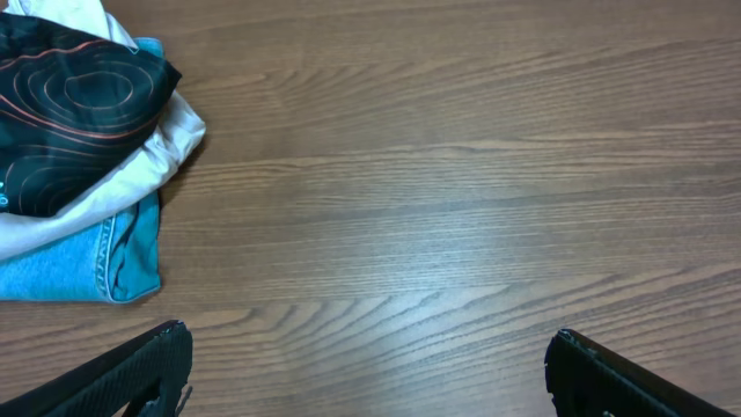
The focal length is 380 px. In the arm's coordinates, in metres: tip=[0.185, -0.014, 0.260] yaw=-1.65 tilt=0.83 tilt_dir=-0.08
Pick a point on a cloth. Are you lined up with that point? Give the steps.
Cloth: at (96, 266)
Where the gripper would land if it went straight down: (369, 352)
Gap right in the image ≈ -0.246 m
Gap up in the image ≈ 0.069 m
Image right, in the arm's axes = (cos(yaw), sin(yaw)) = (cos(-1.65), sin(-1.65)) = (-0.079, -0.997)
Image up, in the arm's axes = (-sin(yaw), cos(yaw)) = (0.997, -0.079)
Move = gap right * image right + gap up * image up = -0.246 * (-0.079, -0.997) + 0.069 * (0.997, -0.079) = (0.088, 0.240) m
Goal = tip + move = (0.185, -0.014) + (0.088, 0.240) = (0.273, 0.226) m
Distance to move = sqrt(0.088^2 + 0.240^2) = 0.256 m
Lined up (within 0.02 m)? 0.256 >= 0.02, so no
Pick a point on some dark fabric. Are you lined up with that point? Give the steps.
Dark fabric: at (86, 87)
Where the gripper would land if it went straight down: (369, 352)
Gap right in the image ≈ -0.239 m
Gap up in the image ≈ 0.203 m
Image right, in the arm's axes = (cos(yaw), sin(yaw)) = (cos(-1.65), sin(-1.65)) = (-0.079, -0.997)
Image up, in the arm's axes = (-sin(yaw), cos(yaw)) = (0.997, -0.079)
Move = gap right * image right + gap up * image up = -0.239 * (-0.079, -0.997) + 0.203 * (0.997, -0.079) = (0.221, 0.222) m
Goal = tip + move = (0.185, -0.014) + (0.221, 0.222) = (0.406, 0.208) m
Distance to move = sqrt(0.221^2 + 0.222^2) = 0.313 m
Lined up (within 0.02 m)? 0.313 >= 0.02, so no
